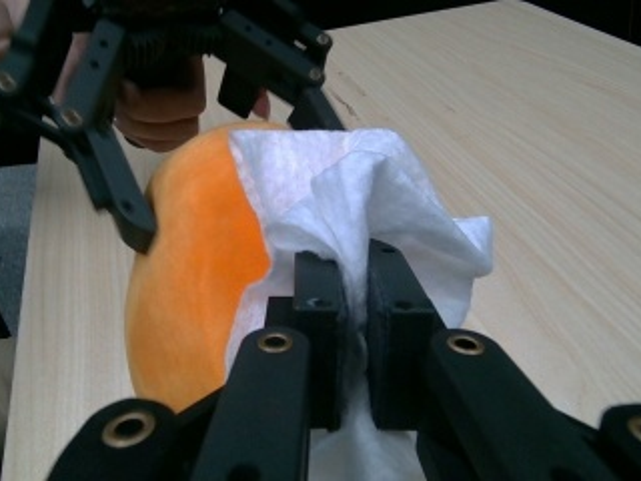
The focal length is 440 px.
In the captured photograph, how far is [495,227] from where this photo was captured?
0.279m

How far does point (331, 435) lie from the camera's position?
0.081 m

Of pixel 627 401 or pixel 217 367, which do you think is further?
pixel 627 401

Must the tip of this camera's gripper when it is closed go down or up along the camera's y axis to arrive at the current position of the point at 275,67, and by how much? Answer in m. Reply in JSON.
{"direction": "up", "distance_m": 0.079}

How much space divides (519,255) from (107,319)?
23.7 cm

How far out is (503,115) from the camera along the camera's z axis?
38.0cm

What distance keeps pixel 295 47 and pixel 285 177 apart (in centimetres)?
11.0

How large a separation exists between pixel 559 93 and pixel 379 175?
1.294 feet

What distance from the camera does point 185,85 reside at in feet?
0.624

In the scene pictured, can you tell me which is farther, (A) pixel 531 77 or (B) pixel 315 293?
(A) pixel 531 77

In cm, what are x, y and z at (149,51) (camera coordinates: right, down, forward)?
(-6.8, -7.5, 16.8)

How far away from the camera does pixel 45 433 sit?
18.7 centimetres

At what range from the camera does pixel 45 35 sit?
5.64 inches

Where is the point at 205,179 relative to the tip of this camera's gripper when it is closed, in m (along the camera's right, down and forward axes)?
(-0.036, -0.024, 0.008)

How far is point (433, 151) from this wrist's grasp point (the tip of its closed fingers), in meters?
0.256

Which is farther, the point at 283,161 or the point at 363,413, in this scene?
the point at 283,161

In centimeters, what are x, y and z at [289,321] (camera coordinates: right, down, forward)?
(-0.6, 1.5, 8.1)

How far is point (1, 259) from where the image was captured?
120.0 centimetres

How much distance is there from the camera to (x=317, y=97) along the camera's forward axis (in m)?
0.185

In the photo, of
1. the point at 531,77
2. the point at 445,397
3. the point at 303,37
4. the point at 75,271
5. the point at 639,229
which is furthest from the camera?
the point at 531,77

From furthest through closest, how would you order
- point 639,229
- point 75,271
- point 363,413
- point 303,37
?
1. point 639,229
2. point 75,271
3. point 303,37
4. point 363,413

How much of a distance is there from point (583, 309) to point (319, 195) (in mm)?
202

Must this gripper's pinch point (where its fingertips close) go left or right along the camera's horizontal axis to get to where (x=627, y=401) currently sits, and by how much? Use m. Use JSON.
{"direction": "right", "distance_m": 0.132}

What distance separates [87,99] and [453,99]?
337 millimetres

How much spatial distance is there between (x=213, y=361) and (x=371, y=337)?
1.61 inches

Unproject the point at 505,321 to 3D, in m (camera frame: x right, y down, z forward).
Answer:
(0.095, 0.042, 0.228)

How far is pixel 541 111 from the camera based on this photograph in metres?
0.384
